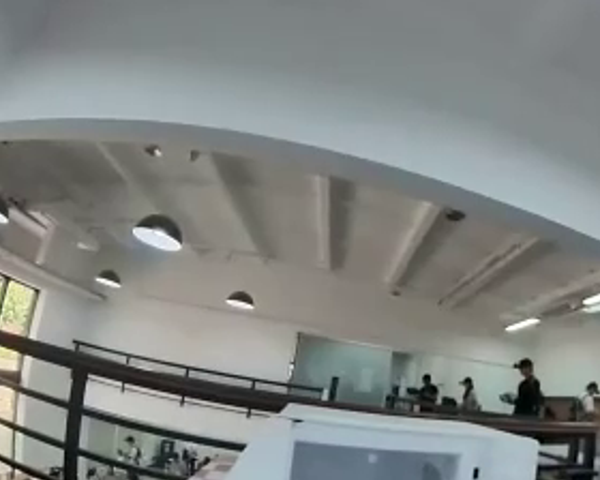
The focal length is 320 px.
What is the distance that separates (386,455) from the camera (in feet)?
2.002

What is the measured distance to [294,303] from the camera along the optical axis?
6.025 meters

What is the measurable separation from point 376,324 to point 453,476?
5.540 m

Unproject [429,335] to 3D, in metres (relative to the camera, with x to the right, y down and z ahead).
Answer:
(2.321, 1.739, 5.518)

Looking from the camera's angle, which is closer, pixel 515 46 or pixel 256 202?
pixel 515 46

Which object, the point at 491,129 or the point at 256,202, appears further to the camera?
the point at 256,202

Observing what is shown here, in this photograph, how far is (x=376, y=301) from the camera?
5.924m

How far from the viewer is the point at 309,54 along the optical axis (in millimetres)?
2035

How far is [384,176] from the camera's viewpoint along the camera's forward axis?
1.698 metres

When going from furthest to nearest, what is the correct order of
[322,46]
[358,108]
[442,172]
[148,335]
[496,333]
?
[148,335] > [496,333] > [322,46] > [358,108] > [442,172]

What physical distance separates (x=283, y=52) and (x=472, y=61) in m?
1.231

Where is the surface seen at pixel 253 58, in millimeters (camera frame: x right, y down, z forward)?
(-329, -1069, 2034)

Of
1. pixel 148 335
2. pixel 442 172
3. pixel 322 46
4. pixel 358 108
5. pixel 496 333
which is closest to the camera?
pixel 442 172

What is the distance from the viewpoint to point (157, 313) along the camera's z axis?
20.208 ft

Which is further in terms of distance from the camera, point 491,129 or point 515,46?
point 515,46

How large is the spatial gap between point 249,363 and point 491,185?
5122mm

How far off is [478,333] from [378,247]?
8.056ft

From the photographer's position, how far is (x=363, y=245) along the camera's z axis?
598.5 centimetres

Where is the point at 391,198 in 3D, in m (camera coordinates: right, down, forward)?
(1.252, -0.632, 4.657)

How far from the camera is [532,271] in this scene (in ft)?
14.258

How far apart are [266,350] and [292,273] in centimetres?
147.2

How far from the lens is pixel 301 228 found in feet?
19.272

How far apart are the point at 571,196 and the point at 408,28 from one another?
5.267ft
